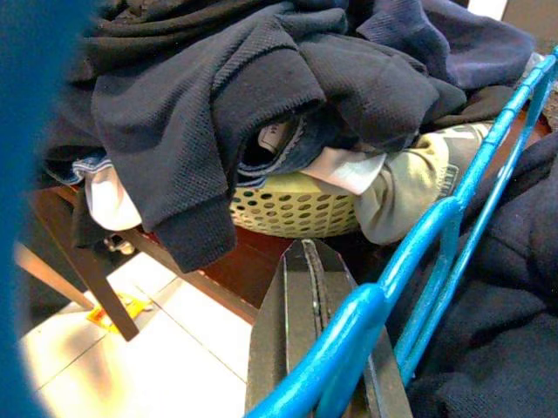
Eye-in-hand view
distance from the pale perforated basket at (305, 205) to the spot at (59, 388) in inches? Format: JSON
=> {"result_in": 38.4}
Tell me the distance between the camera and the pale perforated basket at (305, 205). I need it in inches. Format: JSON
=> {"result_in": 8.5}
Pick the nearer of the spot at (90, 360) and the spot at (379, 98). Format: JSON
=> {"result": "spot at (379, 98)"}
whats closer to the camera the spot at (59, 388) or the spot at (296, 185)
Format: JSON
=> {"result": "spot at (296, 185)"}
